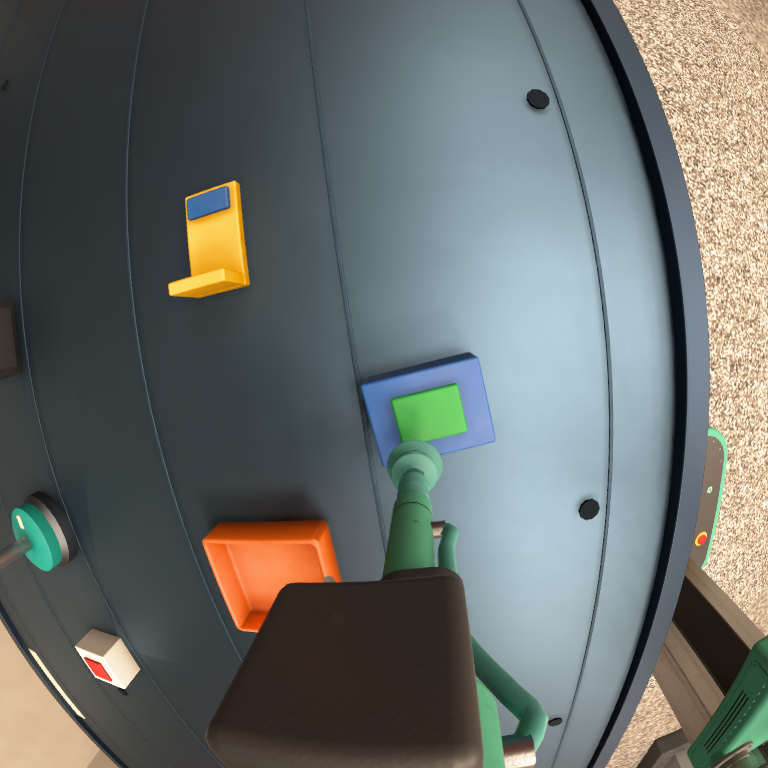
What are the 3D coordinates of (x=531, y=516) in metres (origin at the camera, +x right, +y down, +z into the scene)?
(0.125, 0.113, 0.302)

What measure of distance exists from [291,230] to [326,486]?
0.684ft

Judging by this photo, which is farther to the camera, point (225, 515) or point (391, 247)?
point (225, 515)

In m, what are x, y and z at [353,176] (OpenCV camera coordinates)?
(-0.024, -0.160, 0.271)

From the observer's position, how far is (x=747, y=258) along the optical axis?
35.78 inches

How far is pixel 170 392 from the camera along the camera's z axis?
12.33 inches

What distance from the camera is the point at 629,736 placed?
1.311m

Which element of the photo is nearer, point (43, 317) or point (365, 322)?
point (365, 322)

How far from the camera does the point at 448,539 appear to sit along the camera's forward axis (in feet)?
0.446

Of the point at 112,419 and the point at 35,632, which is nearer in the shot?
the point at 112,419

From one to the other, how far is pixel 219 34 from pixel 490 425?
0.446 m

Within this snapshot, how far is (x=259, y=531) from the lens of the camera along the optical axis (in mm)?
301

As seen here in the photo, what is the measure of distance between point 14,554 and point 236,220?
1.523 feet

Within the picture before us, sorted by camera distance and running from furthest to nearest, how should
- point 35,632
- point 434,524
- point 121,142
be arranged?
point 35,632, point 121,142, point 434,524

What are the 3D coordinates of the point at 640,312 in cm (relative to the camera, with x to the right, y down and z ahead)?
(20.9, -5.8, 26.7)

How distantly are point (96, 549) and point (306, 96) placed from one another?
21.39 inches

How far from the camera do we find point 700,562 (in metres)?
0.834

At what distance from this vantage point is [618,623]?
0.314 m

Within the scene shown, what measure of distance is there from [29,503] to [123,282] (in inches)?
12.61

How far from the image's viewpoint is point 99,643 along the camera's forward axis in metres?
0.366

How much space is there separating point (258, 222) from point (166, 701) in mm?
702

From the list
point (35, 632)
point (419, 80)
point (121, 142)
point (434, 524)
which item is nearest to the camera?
point (434, 524)

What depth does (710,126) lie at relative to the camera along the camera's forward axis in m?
0.838
